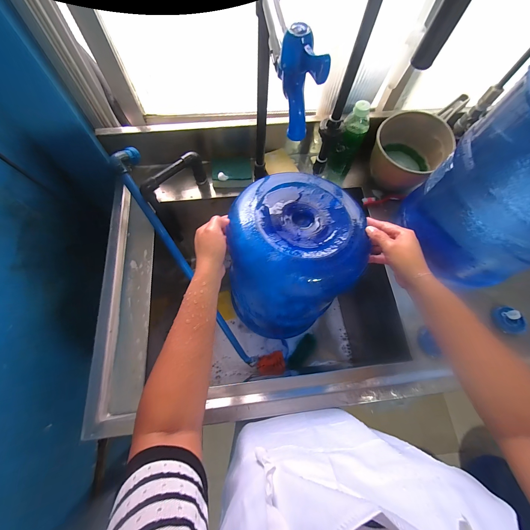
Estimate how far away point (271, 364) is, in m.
0.763
